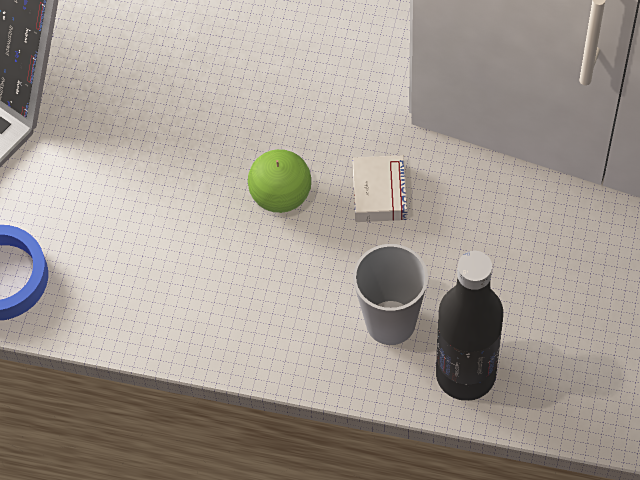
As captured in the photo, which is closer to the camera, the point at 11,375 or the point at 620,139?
the point at 620,139

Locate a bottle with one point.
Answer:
(469, 331)

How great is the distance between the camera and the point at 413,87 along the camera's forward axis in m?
1.846

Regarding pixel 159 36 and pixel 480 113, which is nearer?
pixel 480 113

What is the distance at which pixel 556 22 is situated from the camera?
165.4 centimetres

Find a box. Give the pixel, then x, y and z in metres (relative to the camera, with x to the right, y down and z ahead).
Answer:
(379, 188), at (0.062, -0.053, 1.852)

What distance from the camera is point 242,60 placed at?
77.19 inches

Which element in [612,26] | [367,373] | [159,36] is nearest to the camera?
[612,26]

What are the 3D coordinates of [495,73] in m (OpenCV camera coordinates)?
(0.174, -0.165, 1.765)

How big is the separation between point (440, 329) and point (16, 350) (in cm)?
44.3

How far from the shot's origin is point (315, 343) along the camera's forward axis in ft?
5.889

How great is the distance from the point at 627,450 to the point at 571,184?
0.300m

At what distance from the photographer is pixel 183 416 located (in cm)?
261.4

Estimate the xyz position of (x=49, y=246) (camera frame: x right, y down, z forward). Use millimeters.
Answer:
(-282, 7, 1859)

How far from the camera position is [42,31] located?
1.837m

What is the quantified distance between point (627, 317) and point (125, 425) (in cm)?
102.7

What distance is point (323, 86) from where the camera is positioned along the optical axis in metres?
1.941

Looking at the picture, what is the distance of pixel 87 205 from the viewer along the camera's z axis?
1.881 meters

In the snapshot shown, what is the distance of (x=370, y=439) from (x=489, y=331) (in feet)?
3.201
